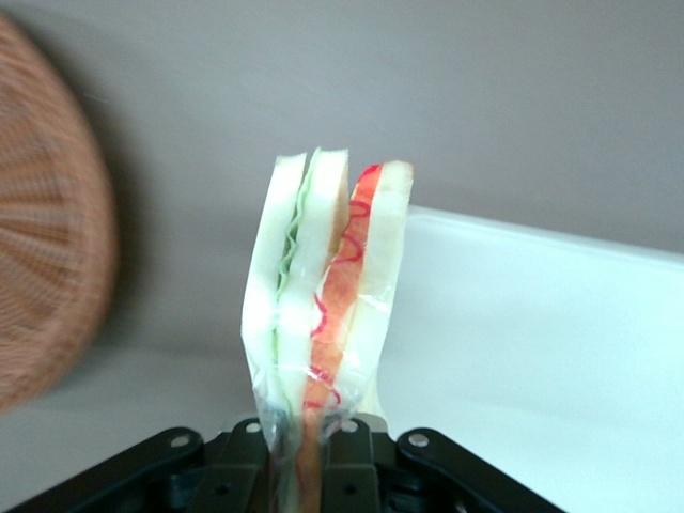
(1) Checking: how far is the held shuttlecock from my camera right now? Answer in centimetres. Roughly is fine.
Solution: can't see any held shuttlecock
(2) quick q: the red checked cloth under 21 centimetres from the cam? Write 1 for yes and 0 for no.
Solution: not in view
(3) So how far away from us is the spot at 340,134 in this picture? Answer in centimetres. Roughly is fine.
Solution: 28
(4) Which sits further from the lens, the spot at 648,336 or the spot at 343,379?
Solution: spot at 648,336
